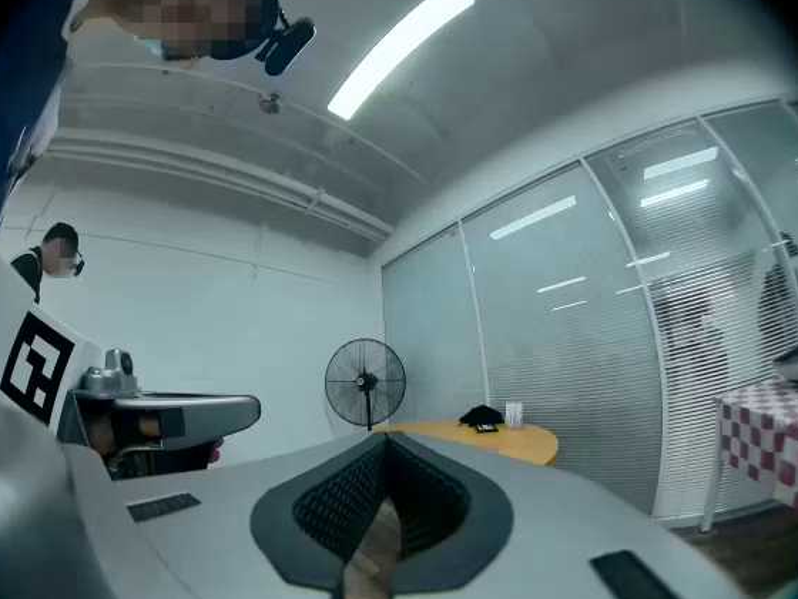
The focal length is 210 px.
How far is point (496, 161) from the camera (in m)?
1.438
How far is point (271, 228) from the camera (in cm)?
179.3
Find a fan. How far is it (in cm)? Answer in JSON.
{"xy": [365, 375], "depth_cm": 178.8}
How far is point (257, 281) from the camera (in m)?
1.619
